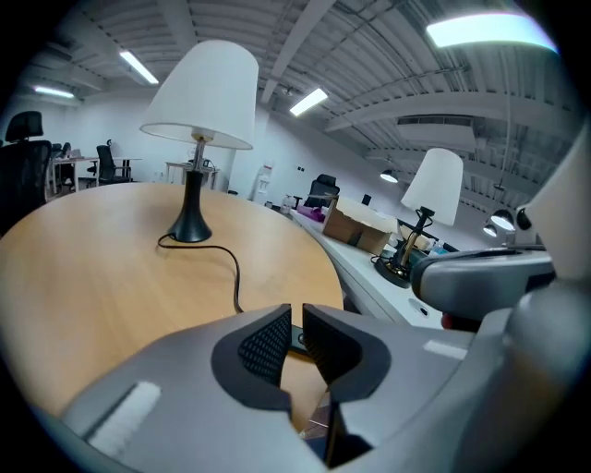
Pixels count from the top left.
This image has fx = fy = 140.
Roughly how far is the point at (319, 230) from the point at (205, 297) in the actual scene? Report lengths in cm.
Answer: 49.2
Which one is deeper in the image, the point at (319, 230) or the point at (362, 234)?
Answer: point at (319, 230)
Estimate the distance from the camera to the point at (231, 239). Report lengths in cm.
Answer: 31.3
Which of the two, the point at (205, 297) or the point at (250, 181), is further from the camera?
Answer: point at (250, 181)
How far off is the point at (369, 289) from whoever took this picture? Report lengths in cm.
Answer: 29.8
Compute the depth of the point at (276, 193) in camera coordinates. Report lengths in cm.
Answer: 388.5
Kindly provide the distance between the point at (231, 239) and the point at (362, 234). Report lengths in cm.
Answer: 45.2
How far from the point at (369, 289) is the point at (250, 181)? Report lengths in cm.
Answer: 380.6
